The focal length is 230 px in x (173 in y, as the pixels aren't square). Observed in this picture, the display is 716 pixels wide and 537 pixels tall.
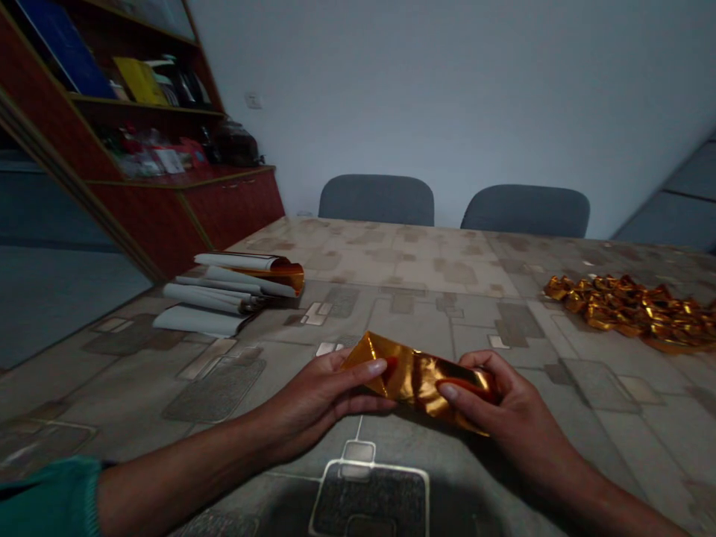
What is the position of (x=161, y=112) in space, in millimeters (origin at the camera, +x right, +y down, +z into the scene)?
(-891, -958, 1220)

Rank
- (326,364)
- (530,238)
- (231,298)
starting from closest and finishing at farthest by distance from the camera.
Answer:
1. (326,364)
2. (231,298)
3. (530,238)

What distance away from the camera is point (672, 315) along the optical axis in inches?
12.49

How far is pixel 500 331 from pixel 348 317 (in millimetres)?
239

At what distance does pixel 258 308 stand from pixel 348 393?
0.219 meters

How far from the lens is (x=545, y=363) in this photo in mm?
283

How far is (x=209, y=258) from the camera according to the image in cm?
42.8

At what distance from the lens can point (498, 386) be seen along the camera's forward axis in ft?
0.652

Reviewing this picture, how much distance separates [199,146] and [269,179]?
0.400m

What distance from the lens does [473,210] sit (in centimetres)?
72.7

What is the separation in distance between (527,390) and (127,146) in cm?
173.6

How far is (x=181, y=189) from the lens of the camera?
1147 mm

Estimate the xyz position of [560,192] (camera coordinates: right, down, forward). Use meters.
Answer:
(0.636, -0.321, 0.644)

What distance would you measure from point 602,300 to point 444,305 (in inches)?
11.07

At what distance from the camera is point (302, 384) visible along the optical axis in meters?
0.215

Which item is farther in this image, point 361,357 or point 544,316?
point 544,316

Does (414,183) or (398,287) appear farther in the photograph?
(414,183)

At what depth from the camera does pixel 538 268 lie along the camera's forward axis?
1.600 ft

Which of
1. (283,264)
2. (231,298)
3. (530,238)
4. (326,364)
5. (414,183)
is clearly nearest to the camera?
(326,364)

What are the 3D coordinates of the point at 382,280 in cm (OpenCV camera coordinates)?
(5.1, 3.2, 46.7)

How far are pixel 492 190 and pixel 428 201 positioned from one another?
0.683 ft

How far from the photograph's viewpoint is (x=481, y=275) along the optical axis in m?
0.476

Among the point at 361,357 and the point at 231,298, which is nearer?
the point at 361,357
